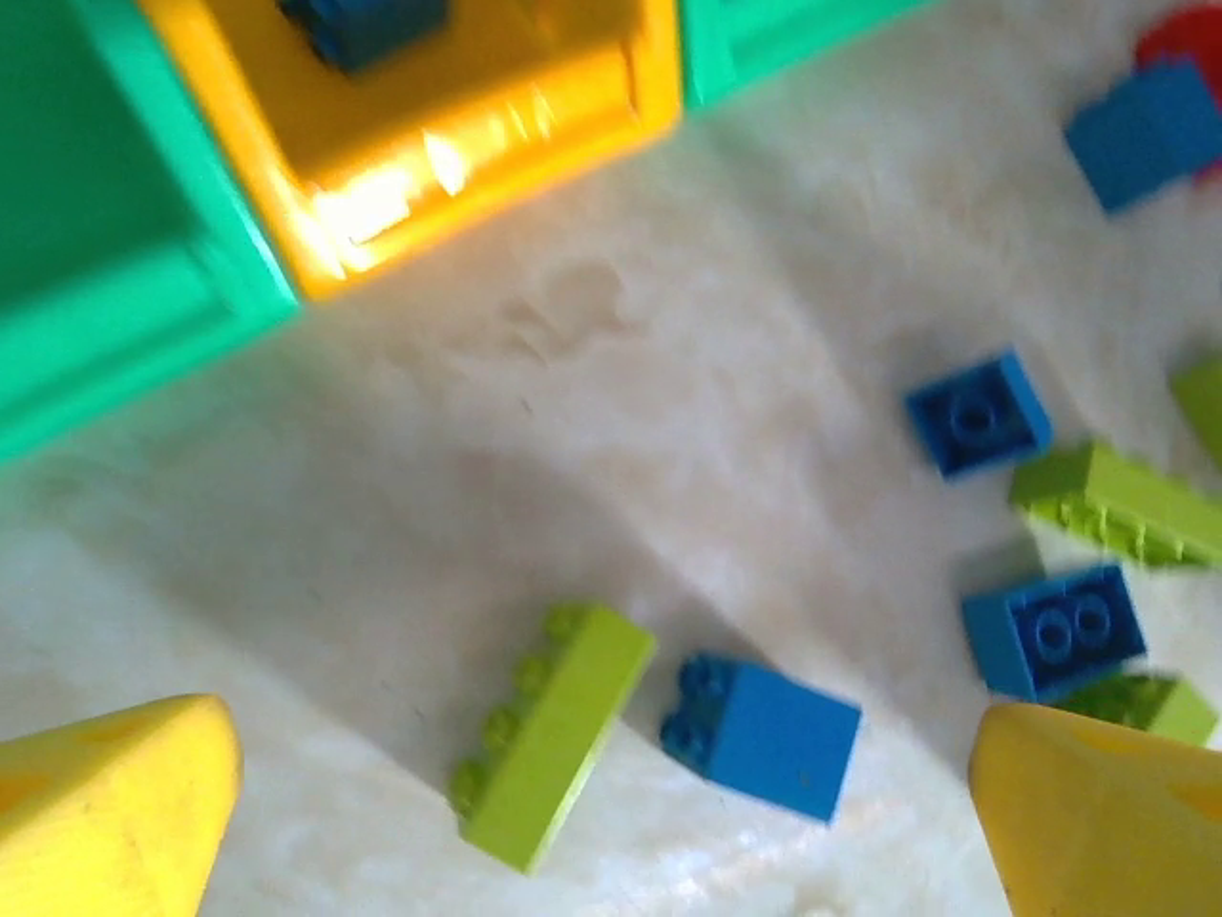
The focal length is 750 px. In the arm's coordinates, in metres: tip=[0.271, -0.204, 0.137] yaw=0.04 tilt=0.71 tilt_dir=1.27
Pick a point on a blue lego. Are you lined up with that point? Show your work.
Blue lego: pixel (753, 730)
Going straight down, the gripper lands at: (483, 672)
Error right in the picture ≈ 0.067 m
Error up in the picture ≈ -0.013 m
Picture right, in the arm's axes = (cos(yaw), sin(yaw)) = (cos(0.04), sin(0.04)) = (0.999, 0.040)
Picture up, in the arm's axes = (-sin(yaw), cos(yaw)) = (-0.040, 0.999)
Move = error right × picture right + error up × picture up = 0.067 × (0.999, 0.040) + (-0.013) × (-0.040, 0.999) = (0.067, -0.010) m
Target = tip + move = (0.271, -0.204) + (0.067, -0.010) = (0.338, -0.214) m
Length of the move = √(0.067² + (-0.010)²) = 0.068 m
Lined up (within 0.02 m)? 0.068 ≥ 0.02, so no
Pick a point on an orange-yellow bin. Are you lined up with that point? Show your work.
Orange-yellow bin: pixel (363, 167)
Going straight down, the gripper lands at: (483, 672)
Error right in the picture ≈ -0.038 m
Error up in the picture ≈ 0.119 m
Picture right, in the arm's axes = (cos(yaw), sin(yaw)) = (cos(0.04), sin(0.04)) = (0.999, 0.040)
Picture up, in the arm's axes = (-sin(yaw), cos(yaw)) = (-0.040, 0.999)
Move = error right × picture right + error up × picture up = -0.038 × (0.999, 0.040) + 0.119 × (-0.040, 0.999) = (-0.043, 0.117) m
Target = tip + move = (0.271, -0.204) + (-0.043, 0.117) = (0.228, -0.087) m
Length of the move = √((-0.043)² + 0.117²) = 0.125 m
Lined up (within 0.02 m)? 0.125 ≥ 0.02, so no
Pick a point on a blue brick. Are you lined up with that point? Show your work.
Blue brick: pixel (1045, 639)
Going straight down, the gripper lands at: (483, 672)
Error right in the picture ≈ 0.175 m
Error up in the picture ≈ 0.009 m
Picture right, in the arm's axes = (cos(yaw), sin(yaw)) = (cos(0.04), sin(0.04)) = (0.999, 0.040)
Picture up, in the arm's axes = (-sin(yaw), cos(yaw)) = (-0.040, 0.999)
Move = error right × picture right + error up × picture up = 0.175 × (0.999, 0.040) + 0.009 × (-0.040, 0.999) = (0.174, 0.016) m
Target = tip + move = (0.271, -0.204) + (0.174, 0.016) = (0.445, -0.188) m
Length of the move = √(0.174² + 0.016²) = 0.175 m
Lined up (within 0.02 m)? 0.175 ≥ 0.02, so no
